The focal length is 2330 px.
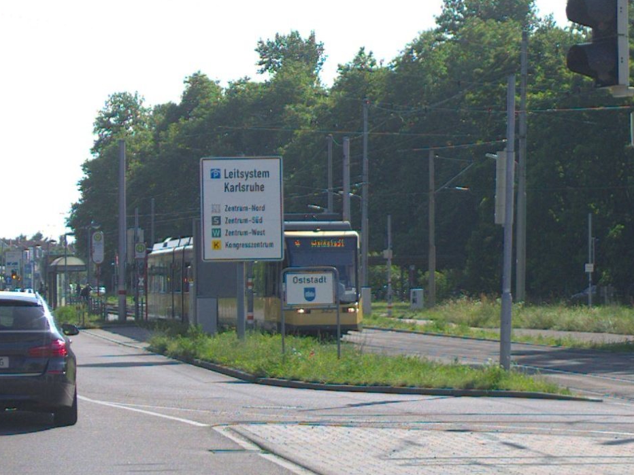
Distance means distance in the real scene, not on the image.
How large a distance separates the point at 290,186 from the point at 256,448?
32.2m

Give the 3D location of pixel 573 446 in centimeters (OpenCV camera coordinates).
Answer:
(242, 196, 2201)

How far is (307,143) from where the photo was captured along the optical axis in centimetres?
5396

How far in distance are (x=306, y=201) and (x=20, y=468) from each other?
34.8 m

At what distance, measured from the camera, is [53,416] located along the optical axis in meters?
26.2

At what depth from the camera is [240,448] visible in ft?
71.8

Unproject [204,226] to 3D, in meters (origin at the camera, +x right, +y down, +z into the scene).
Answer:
(-2.60, -0.25, 53.94)

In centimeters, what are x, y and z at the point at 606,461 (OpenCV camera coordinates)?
(251, 193, 2030)

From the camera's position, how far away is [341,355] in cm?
4321

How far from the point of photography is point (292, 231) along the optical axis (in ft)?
177

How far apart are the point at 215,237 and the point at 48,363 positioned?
1186 inches

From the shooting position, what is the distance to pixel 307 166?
176 feet

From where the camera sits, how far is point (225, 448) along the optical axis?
71.6 feet

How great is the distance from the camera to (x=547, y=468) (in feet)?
63.4

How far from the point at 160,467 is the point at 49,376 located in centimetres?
476

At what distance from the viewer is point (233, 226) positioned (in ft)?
177
